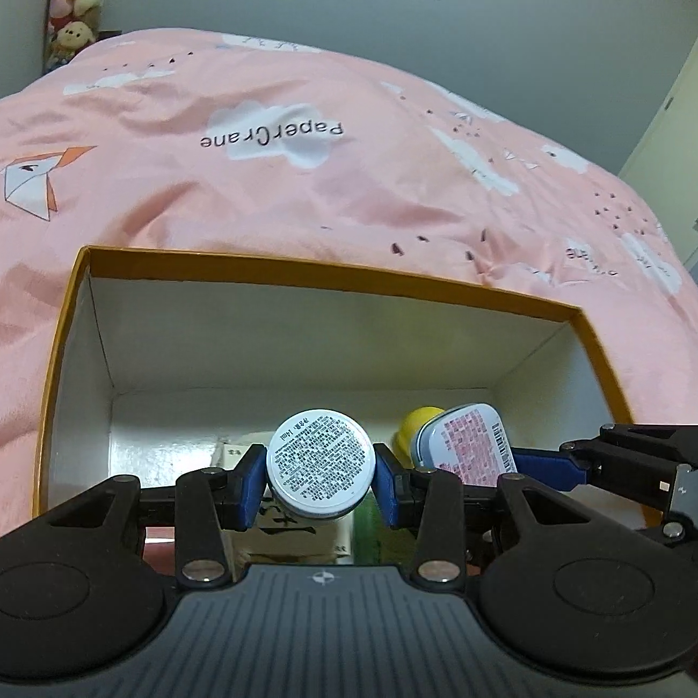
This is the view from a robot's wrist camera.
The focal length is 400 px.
<question>Would the round white jar make it through a 1 centimeter-wide passage?</question>
<answer>no</answer>
<question>Where along the depth axis is the bed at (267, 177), counting from the camera in centimetres?</question>
<answer>It's 39.7 centimeters away.</answer>
<question>dist the bed to the open box at (321, 271) in centimetres?</question>
<answer>About 28.2 centimeters apart.</answer>
<question>Of the two, the open box and the round white jar, which is closest to the camera?</question>
<answer>It looks like the round white jar is nearer.</answer>
